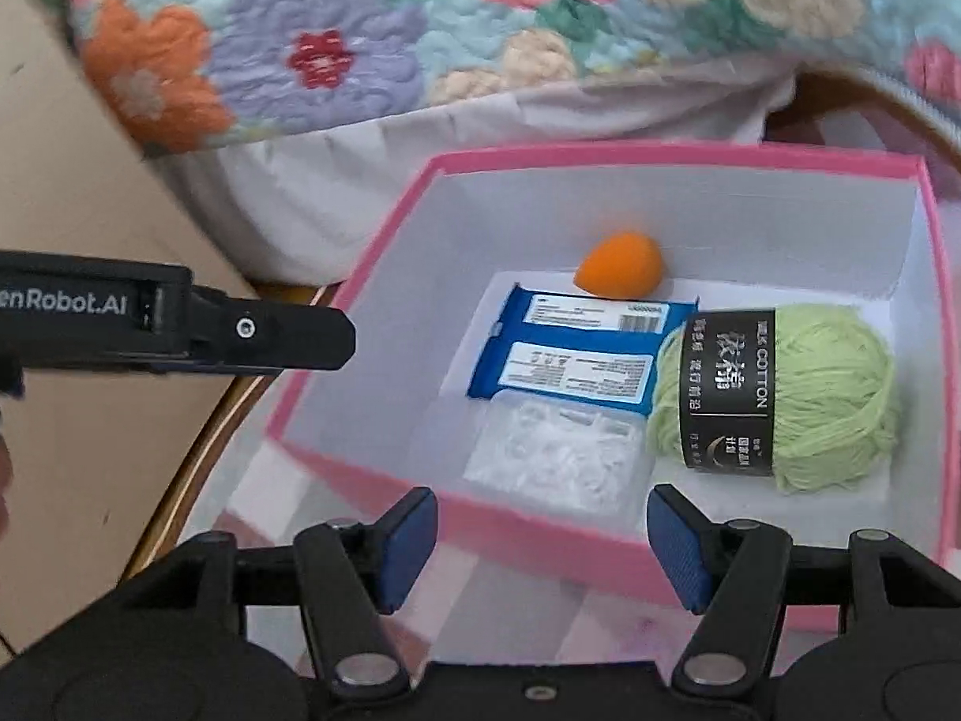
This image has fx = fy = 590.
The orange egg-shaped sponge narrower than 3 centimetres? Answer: no
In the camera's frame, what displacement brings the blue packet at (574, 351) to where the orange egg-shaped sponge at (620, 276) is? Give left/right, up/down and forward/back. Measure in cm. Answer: 2.6 to the right, 4.3 up, 0.8 back
